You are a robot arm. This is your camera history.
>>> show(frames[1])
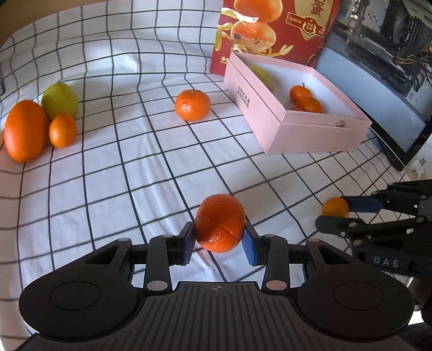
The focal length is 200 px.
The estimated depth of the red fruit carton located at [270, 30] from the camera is 11 inches.
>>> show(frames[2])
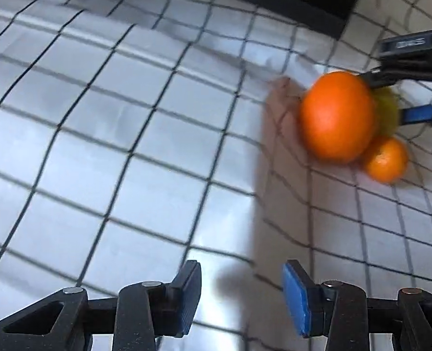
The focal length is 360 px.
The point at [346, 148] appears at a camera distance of 11 inches.
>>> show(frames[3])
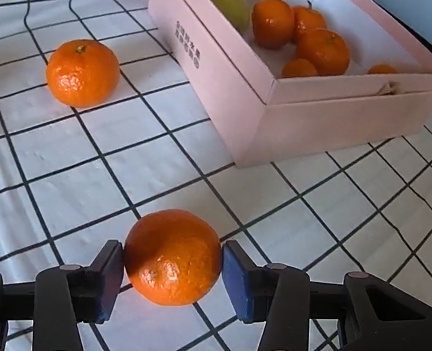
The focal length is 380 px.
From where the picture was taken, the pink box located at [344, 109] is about 9 inches away.
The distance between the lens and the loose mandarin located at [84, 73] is 8 inches.
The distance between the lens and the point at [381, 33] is 13 inches.
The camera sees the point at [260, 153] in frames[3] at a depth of 9 inches.
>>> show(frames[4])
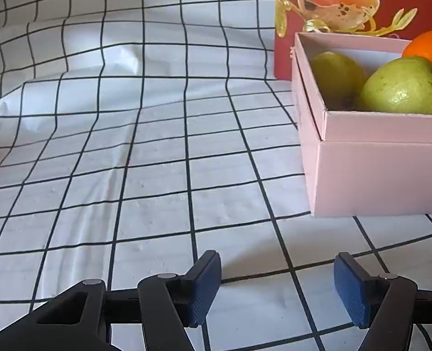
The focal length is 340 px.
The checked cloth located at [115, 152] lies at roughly 11 inches from the camera.
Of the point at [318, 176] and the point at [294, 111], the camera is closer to the point at [318, 176].
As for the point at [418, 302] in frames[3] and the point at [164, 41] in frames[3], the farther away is the point at [164, 41] in frames[3].
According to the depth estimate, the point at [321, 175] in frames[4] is 7 inches from the camera.
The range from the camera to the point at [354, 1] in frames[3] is 13 inches.
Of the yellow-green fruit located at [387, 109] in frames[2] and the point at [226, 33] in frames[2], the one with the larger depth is the point at [226, 33] in frames[2].
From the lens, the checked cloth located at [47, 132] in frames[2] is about 8 inches away.
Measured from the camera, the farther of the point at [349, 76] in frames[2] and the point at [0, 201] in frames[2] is the point at [349, 76] in frames[2].
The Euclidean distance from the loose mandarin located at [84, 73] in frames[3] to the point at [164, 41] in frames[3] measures 5 inches.
